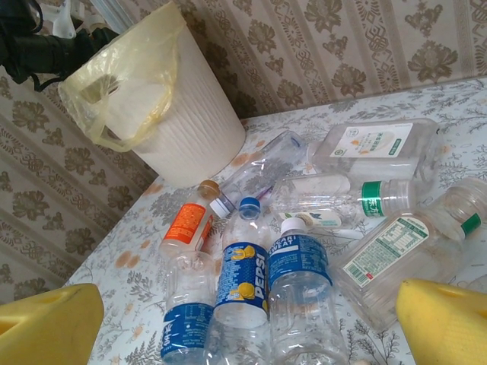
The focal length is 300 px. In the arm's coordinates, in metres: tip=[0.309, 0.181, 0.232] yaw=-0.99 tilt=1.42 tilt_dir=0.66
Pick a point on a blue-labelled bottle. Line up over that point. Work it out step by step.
Blue-labelled bottle: pixel (307, 338)
Spot straight below the gripper: below the image
Offset right in the image ≈ -0.036 m
Offset up in the image ≈ 0.065 m
Image right, in the arm's axes = (cos(yaw), sin(yaw)) = (cos(-0.99), sin(-0.99)) = (0.549, -0.836)
Image up, in the arm's axes = (-sin(yaw), cos(yaw)) = (0.836, 0.549)
Move = offset right · image right + offset up · image up = -0.036 · (0.549, -0.836) + 0.065 · (0.836, 0.549) = (0.035, 0.066) m
Target = tip + move = (0.309, 0.181) + (0.035, 0.066) = (0.344, 0.247) m
Length of the move = √(0.035² + 0.066²) = 0.075 m
Lined up already (within 0.02 m)? 0.075 ≥ 0.02, so no
